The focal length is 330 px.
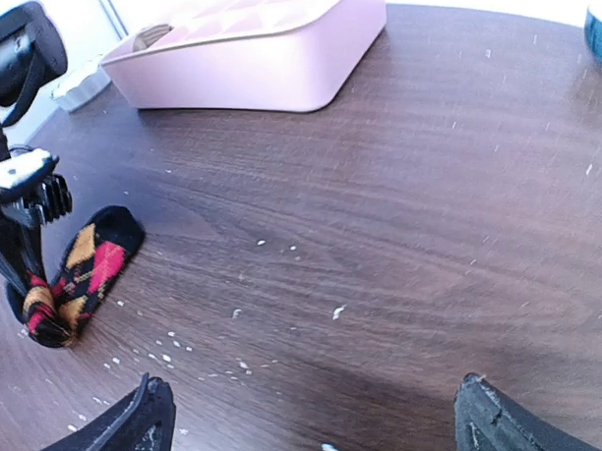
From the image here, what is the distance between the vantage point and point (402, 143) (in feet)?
0.74

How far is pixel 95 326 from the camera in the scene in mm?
196

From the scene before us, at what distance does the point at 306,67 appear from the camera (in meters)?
0.23

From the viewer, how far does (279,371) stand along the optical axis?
0.502 feet

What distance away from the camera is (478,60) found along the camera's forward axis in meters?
0.27

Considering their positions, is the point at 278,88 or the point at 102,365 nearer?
the point at 102,365

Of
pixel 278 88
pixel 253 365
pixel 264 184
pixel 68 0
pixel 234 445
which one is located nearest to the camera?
pixel 234 445

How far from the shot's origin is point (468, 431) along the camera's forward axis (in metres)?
0.08

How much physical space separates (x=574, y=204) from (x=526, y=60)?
196 millimetres

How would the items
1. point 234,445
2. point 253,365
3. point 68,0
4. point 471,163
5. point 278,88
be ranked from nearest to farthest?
point 234,445
point 253,365
point 471,163
point 278,88
point 68,0

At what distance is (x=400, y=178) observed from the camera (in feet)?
0.68

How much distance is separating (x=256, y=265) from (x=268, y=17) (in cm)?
26.3

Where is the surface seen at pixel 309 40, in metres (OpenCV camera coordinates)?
(0.005, -0.132, 0.214)

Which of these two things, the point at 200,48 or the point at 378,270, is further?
the point at 200,48

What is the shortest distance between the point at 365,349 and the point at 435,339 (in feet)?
0.11

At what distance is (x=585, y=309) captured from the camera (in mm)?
124

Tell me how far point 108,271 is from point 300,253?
5.61 inches

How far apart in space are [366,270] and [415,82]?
19.2 cm

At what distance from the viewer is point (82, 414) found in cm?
15.8

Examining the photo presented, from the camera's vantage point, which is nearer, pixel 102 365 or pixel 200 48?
pixel 102 365

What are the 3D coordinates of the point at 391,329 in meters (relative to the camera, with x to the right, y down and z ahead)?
(0.043, 0.050, 0.152)

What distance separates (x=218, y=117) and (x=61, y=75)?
15.6cm

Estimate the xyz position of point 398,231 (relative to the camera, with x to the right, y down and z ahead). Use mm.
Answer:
(55, 3, 184)
